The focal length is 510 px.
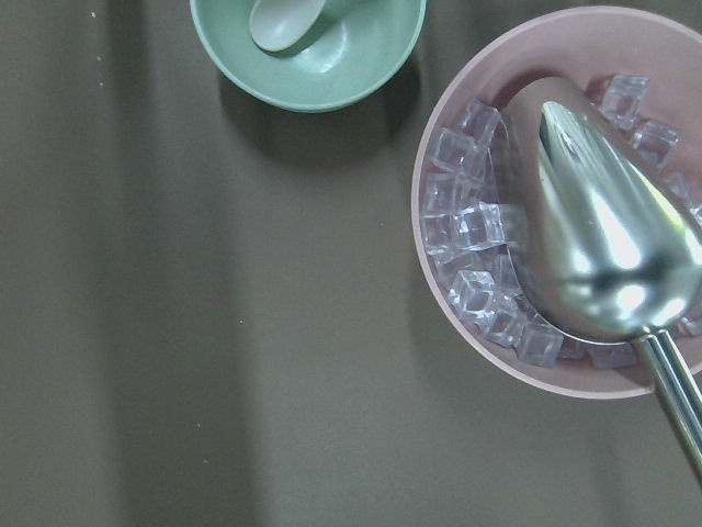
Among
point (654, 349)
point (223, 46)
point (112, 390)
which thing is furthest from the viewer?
point (112, 390)

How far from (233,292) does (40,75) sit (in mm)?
193

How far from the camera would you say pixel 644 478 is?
355 mm

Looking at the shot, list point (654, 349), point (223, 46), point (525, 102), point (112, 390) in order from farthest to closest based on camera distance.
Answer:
point (112, 390) → point (223, 46) → point (525, 102) → point (654, 349)

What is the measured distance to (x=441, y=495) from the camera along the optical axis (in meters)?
0.349

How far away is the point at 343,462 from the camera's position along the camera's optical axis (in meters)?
0.346

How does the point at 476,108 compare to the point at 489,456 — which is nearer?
the point at 476,108

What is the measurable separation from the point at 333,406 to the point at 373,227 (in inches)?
4.92

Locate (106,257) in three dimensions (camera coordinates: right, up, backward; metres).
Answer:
(-0.164, 0.003, -0.339)

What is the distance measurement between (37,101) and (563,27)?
0.328 meters

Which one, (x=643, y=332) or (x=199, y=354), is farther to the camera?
(x=199, y=354)

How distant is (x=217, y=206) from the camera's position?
34.2cm

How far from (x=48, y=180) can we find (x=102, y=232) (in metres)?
0.049

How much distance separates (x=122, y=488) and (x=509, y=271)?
28.9 centimetres

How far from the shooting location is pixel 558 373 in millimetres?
272

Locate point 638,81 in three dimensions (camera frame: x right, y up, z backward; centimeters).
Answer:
(16.7, 10.5, -29.5)

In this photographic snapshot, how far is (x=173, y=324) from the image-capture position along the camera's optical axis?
0.342m

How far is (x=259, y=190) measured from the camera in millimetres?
343

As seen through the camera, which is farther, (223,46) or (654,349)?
(223,46)

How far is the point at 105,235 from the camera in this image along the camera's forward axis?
1.113 ft

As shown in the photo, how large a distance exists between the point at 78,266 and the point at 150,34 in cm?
16.3

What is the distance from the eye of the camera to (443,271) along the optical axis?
0.923 feet

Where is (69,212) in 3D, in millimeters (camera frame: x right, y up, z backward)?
(-189, 33, -338)
